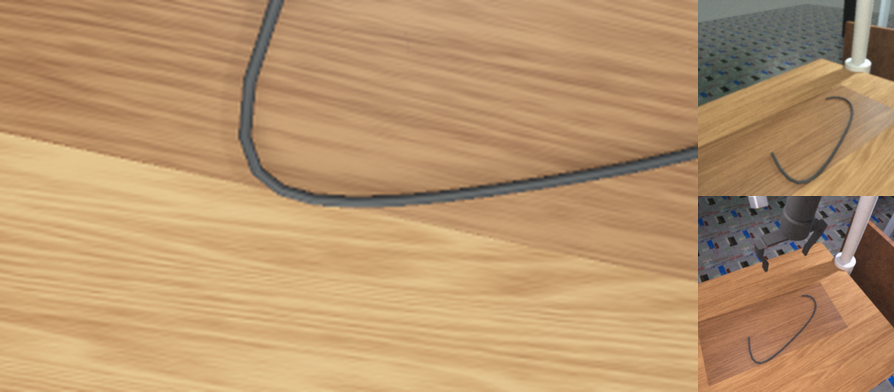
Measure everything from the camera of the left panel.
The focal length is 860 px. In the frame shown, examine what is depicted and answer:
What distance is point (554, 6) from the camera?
1.238ft

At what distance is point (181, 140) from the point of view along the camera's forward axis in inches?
17.50

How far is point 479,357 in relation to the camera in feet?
1.505

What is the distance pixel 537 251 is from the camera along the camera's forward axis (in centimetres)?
42.6

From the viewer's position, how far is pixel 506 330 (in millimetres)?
449
